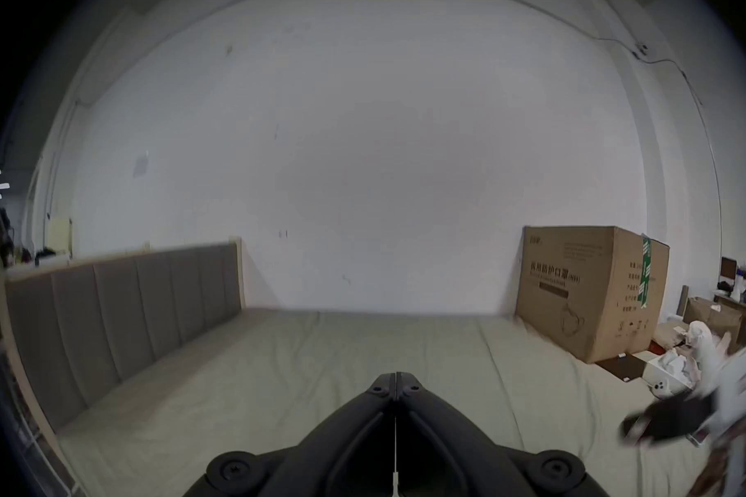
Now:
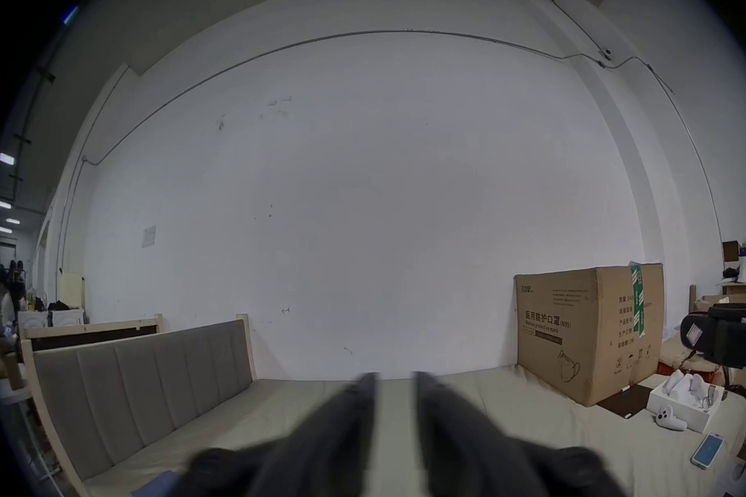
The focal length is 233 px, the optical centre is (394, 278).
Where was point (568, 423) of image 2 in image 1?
[572, 375]
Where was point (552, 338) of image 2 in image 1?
[558, 291]
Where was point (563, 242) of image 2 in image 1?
[574, 205]
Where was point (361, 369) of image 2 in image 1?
[357, 301]
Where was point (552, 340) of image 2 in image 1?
[557, 293]
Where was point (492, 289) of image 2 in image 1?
[501, 235]
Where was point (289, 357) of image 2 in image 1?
[282, 285]
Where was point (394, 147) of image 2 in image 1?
[418, 79]
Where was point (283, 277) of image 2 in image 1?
[283, 198]
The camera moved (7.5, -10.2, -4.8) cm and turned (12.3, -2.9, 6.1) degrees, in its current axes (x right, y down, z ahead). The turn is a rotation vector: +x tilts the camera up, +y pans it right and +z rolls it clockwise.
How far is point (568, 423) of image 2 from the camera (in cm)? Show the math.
In image 1: (572, 375)
Lens distortion: too large to triangulate
Depth ≈ 50.3 cm
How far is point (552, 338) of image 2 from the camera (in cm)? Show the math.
In image 1: (558, 291)
Lens distortion: too large to triangulate
Depth ≈ 83.1 cm
